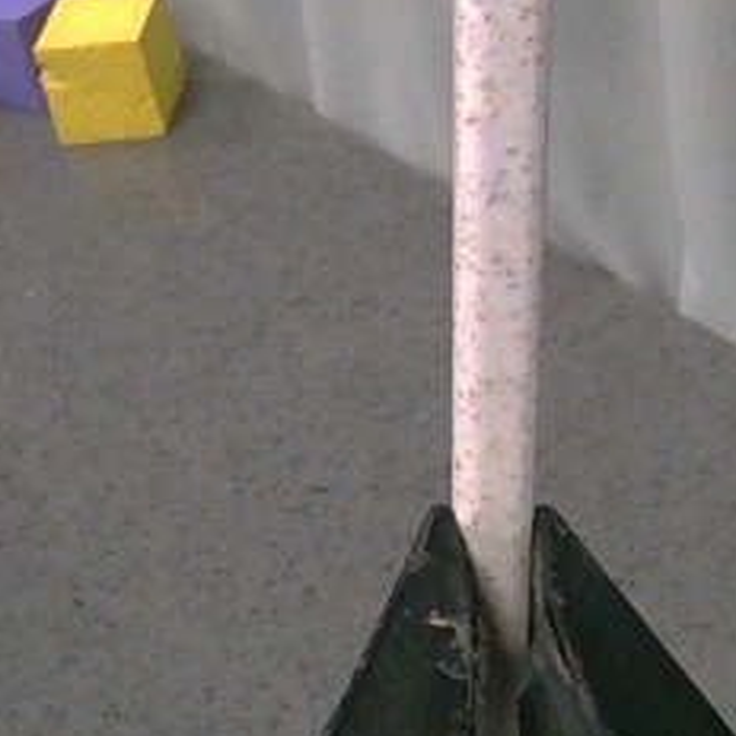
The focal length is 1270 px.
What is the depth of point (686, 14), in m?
0.433
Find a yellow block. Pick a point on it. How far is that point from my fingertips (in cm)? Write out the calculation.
Where the fingertips would meet: pixel (454, 545), depth: about 10.0 cm
Yellow block: pixel (109, 55), depth: about 65.1 cm
Ahead = object depth - fingertip depth = 65.1 - 10.0 = 55.1 cm
Right of the fingertips: about -13.4 cm
Down from the fingertips: about -12.8 cm
Total distance = sqrt(ahead^2 + right^2 + down^2) = sqrt(55.1^2 + (-13.4)^2 + (-12.8)^2) = 58.1 cm
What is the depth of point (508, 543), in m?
0.091
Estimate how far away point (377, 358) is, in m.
0.517
